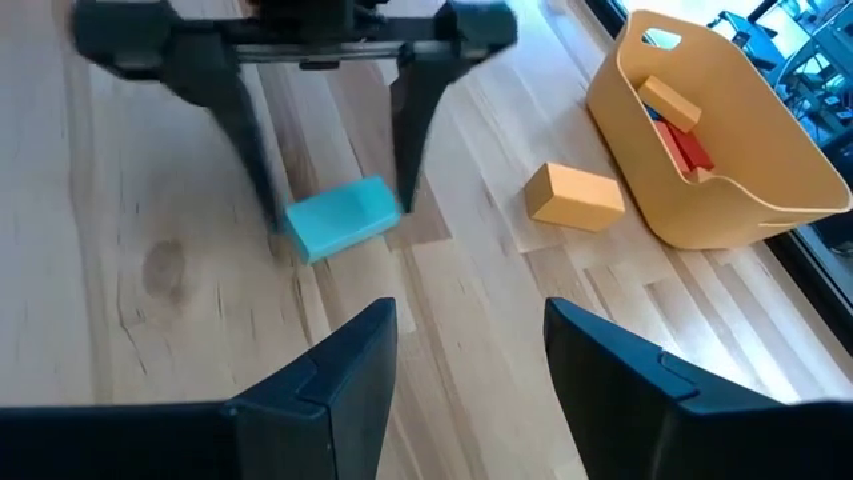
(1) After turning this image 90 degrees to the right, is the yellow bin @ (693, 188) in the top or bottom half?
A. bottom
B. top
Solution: A.
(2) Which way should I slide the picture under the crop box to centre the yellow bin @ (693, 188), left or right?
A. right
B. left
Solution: B.
